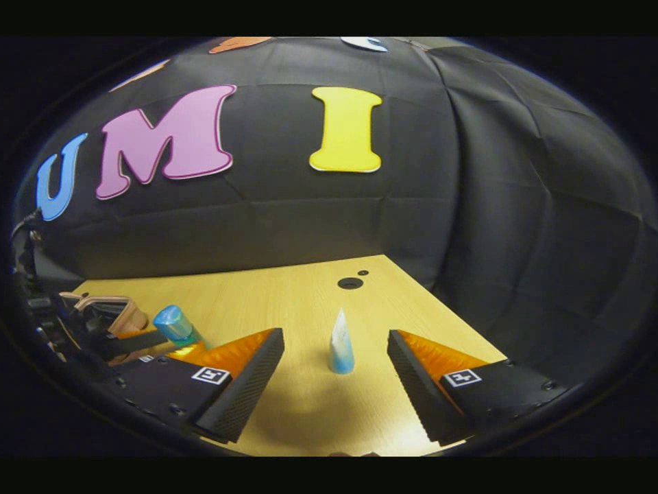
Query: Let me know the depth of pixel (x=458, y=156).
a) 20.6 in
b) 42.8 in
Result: a) 20.6 in
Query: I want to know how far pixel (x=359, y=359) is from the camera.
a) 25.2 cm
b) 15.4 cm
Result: a) 25.2 cm
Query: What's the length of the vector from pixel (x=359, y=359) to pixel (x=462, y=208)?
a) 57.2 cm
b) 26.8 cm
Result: a) 57.2 cm
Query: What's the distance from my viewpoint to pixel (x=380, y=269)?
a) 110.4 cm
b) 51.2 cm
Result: b) 51.2 cm
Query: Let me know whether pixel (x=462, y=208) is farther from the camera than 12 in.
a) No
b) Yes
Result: b) Yes
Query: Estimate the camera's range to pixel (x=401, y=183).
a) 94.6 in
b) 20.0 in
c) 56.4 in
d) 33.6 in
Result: b) 20.0 in
